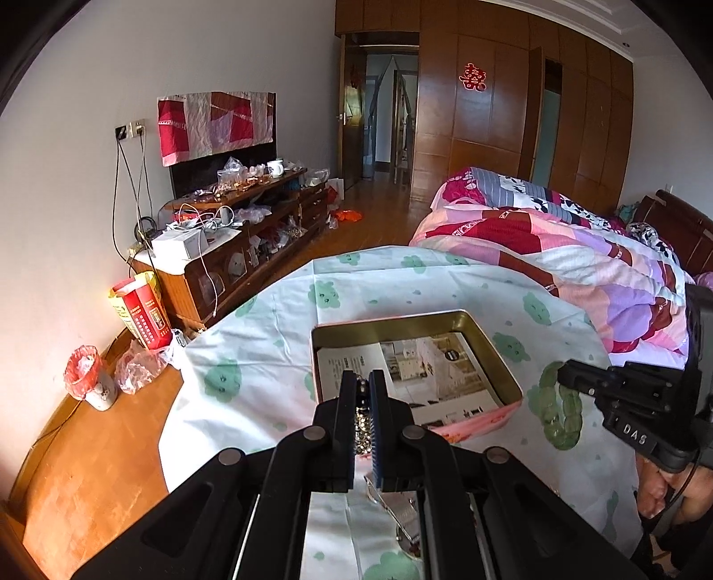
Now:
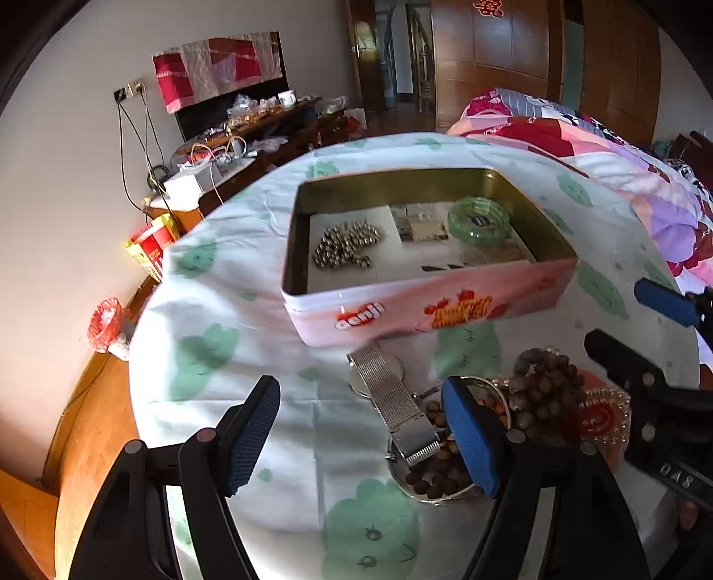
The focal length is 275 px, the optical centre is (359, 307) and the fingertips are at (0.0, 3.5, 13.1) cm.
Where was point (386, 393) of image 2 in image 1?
[396, 504]
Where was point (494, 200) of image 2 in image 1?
[464, 335]
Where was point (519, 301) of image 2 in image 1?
[479, 430]
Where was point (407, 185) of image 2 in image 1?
[395, 327]
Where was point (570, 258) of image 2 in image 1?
[516, 400]
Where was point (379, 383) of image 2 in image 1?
[390, 497]
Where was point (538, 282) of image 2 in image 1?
[491, 419]
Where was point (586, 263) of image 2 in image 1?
[536, 386]
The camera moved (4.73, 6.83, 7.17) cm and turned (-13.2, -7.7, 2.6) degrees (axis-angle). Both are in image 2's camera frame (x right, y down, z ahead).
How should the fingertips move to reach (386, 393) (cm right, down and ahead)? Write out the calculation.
In image 1: (396, 504)
Lens distortion: too large to triangulate
Estimated depth: about 13.2 cm
Right of the camera: about 1.3 cm
Down from the camera: about 4.3 cm
Offset = (right, down, depth) - fingertips = (1.3, 4.3, 13.2) - (0.0, 3.5, 13.1) = (1.3, 0.8, 0.1) cm
Would closing now pinch that exact spot? yes
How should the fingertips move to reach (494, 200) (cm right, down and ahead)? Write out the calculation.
In image 1: (464, 335)
Lens distortion: too large to triangulate
Estimated depth: about 25.0 cm
Right of the camera: about 14.3 cm
Down from the camera: about -11.3 cm
Offset = (right, down, depth) - fingertips = (14.3, -11.3, 25.0) - (0.0, 3.5, 13.1) = (14.3, -14.8, 11.9) cm
Would closing now pinch that exact spot? no
